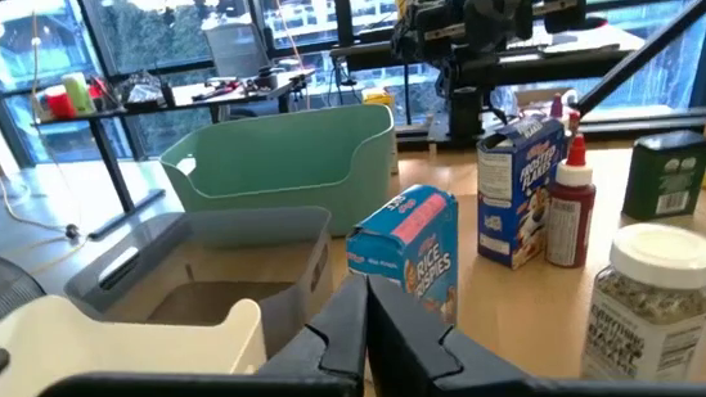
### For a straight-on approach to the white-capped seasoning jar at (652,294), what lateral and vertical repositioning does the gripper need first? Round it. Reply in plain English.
0.16 m right and 0.05 m down to line up with the white-capped seasoning jar at (652,294).

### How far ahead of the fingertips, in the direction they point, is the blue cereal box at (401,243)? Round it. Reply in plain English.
0.11 m.

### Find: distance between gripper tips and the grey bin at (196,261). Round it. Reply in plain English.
Around 0.38 m, I'd say.

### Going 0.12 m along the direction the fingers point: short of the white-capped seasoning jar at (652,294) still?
No

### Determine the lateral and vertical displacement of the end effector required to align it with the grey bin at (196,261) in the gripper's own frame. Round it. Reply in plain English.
The in-plane displacement from the gripper axis to the grey bin at (196,261) amounts to 0.15 m left and 0.14 m down.

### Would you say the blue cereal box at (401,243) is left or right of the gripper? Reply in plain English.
Right, I think.

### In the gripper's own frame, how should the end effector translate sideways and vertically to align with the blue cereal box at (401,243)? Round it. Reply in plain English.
In gripper coordinates, pointing the fingers straight at the blue cereal box at (401,243) calls for a shift of 0.03 m right and 0.03 m down.

